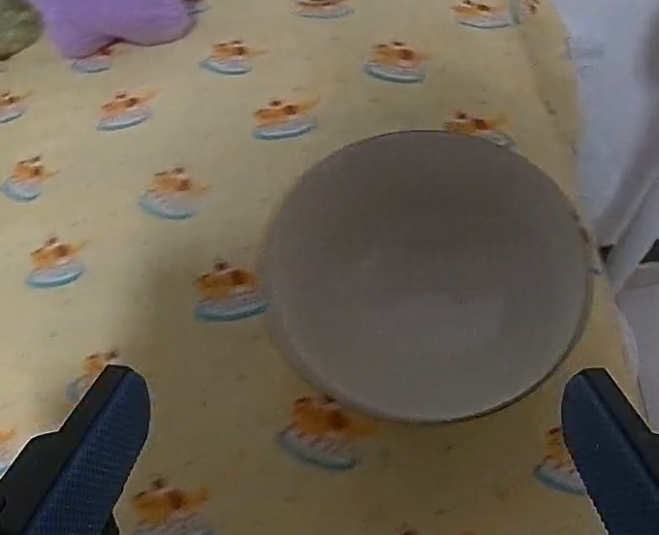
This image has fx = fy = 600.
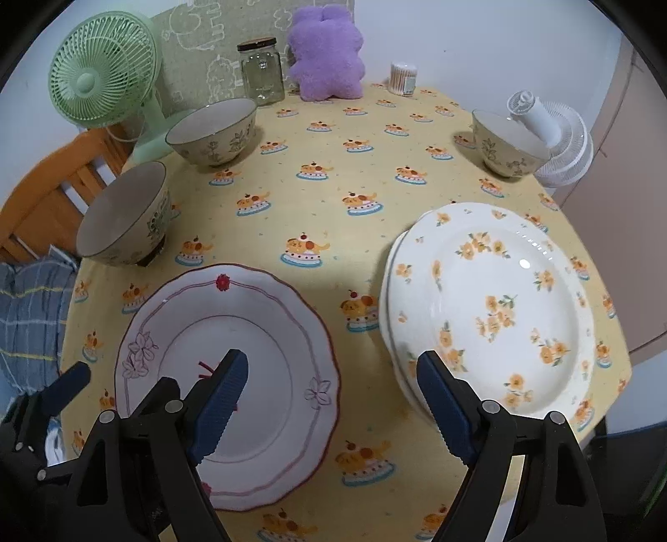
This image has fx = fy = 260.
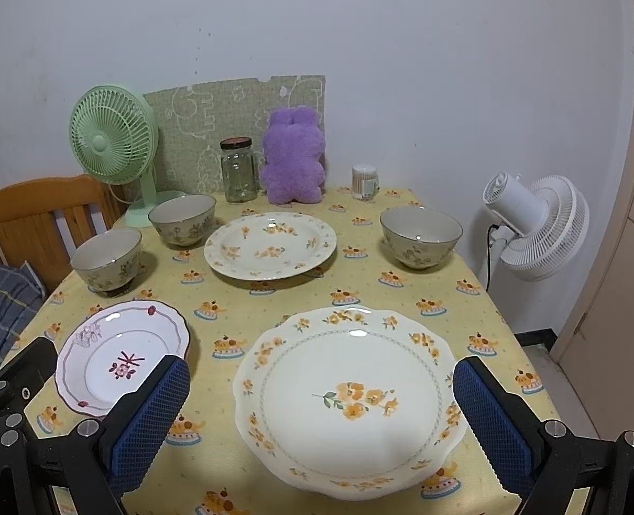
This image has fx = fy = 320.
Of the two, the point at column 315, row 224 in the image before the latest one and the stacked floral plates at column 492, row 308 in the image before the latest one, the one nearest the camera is the stacked floral plates at column 492, row 308 in the image before the latest one.
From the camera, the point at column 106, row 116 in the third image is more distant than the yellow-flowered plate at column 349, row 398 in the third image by eighteen centimetres.
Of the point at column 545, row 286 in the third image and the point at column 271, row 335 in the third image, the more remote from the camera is the point at column 545, row 286 in the third image.
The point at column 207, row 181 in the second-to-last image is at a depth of twenty-eight centimetres.
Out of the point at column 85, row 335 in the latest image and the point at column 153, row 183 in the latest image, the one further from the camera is the point at column 153, row 183 in the latest image.
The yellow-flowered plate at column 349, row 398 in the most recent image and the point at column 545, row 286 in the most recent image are one hundred twelve centimetres apart.
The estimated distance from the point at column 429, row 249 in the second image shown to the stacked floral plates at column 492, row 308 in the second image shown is eight centimetres.
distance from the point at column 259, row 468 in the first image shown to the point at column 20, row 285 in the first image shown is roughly eighteen centimetres
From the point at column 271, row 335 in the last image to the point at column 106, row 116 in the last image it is fifty centimetres.
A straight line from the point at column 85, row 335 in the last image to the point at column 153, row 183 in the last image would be forty-five centimetres long.
